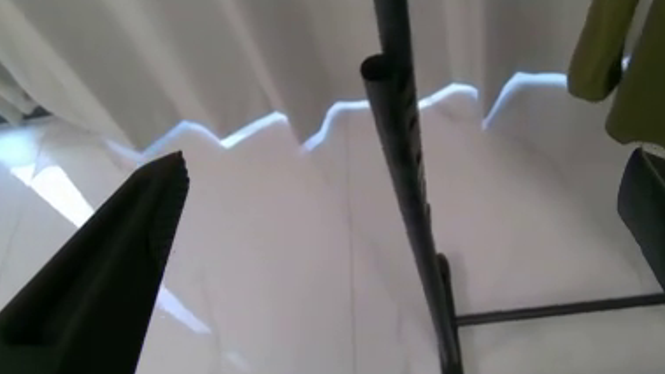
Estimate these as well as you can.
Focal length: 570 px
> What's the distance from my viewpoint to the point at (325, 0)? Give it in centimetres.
109.2 cm.
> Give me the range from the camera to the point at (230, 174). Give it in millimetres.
Close to 1313 mm.
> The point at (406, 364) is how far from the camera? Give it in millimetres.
It's roughly 1017 mm from the lens.
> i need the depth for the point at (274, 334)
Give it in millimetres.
It's roughly 1097 mm from the lens.
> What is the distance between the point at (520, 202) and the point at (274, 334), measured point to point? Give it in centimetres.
I get 55.3 cm.
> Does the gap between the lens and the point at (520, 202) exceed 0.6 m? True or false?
True
